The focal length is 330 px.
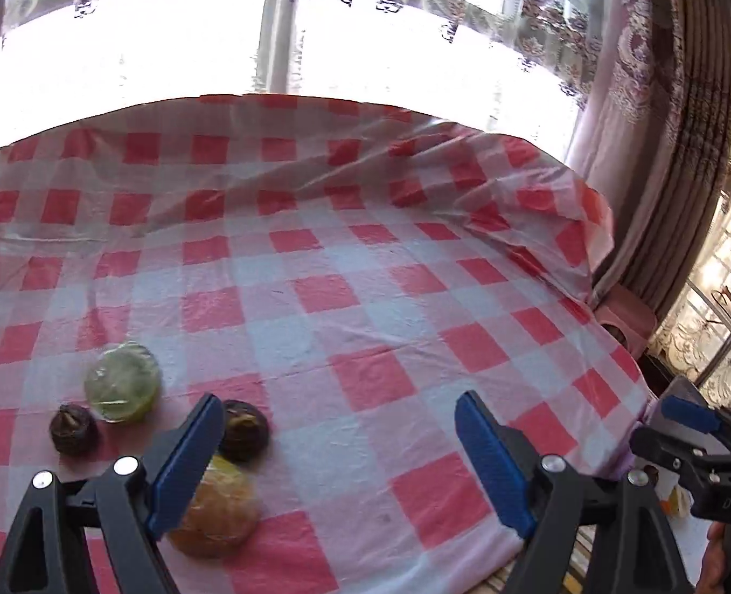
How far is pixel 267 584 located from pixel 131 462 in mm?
133

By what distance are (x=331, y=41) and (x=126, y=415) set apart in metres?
0.690

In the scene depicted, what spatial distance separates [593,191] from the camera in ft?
1.304

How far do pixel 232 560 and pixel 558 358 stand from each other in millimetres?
352

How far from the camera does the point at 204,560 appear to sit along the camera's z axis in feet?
0.408

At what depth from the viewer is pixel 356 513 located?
17.0 centimetres

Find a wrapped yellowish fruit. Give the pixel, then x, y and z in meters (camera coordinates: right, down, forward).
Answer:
(218, 510), at (-0.072, 0.108, 0.130)

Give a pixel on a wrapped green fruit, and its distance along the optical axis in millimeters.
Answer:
(123,382), 169 millimeters

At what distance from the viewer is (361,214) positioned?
50.7 centimetres

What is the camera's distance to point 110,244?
32.8cm

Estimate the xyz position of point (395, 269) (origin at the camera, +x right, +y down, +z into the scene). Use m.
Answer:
(0.036, -0.032, 0.392)

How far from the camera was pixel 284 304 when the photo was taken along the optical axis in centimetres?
30.7

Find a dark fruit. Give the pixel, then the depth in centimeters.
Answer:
(73, 429), 14.0 centimeters

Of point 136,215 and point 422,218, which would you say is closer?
point 136,215

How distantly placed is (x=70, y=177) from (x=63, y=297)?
207mm

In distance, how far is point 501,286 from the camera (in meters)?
0.412

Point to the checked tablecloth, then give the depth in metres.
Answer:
[342, 289], 0.343 metres

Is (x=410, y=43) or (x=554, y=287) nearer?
(x=554, y=287)

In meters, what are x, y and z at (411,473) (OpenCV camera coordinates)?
(0.032, 0.117, 0.198)

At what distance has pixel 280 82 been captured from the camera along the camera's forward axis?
0.551 meters

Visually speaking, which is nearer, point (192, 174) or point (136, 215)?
point (136, 215)
